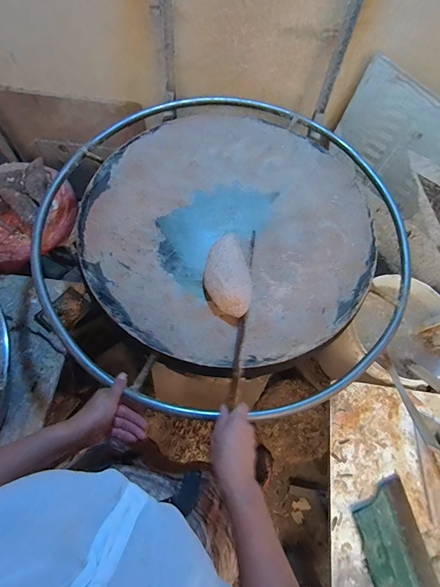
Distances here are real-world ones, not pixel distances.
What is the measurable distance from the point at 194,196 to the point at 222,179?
8.0 cm

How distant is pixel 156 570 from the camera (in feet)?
0.836

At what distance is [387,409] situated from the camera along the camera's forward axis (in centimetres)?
72.6

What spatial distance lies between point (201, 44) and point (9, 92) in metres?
0.677

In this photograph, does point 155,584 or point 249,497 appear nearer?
point 155,584

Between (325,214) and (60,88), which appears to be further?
(60,88)

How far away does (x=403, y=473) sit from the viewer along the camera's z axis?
67.6cm

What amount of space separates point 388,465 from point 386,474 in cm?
2.0

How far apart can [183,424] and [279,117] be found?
1179 mm

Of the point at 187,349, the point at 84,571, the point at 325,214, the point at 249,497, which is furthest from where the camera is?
the point at 325,214

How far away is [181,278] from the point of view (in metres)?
0.622

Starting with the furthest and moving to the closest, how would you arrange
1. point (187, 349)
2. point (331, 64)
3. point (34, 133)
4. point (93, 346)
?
1. point (93, 346)
2. point (34, 133)
3. point (331, 64)
4. point (187, 349)

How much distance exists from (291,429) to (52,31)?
143.9 centimetres

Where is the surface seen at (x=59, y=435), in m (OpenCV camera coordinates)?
(-0.223, 0.198, 0.435)

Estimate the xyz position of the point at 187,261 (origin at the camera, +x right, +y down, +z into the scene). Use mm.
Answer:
(-65, -64, 634)

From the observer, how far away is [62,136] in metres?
1.138

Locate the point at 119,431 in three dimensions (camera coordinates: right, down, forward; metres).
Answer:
(-0.171, 0.234, 0.530)

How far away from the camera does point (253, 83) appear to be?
3.021ft

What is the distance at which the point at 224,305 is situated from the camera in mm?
576

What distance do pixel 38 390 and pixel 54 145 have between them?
903mm

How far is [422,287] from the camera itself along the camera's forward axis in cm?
91.3

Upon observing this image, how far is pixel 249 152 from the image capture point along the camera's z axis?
759mm

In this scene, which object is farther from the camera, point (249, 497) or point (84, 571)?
point (249, 497)
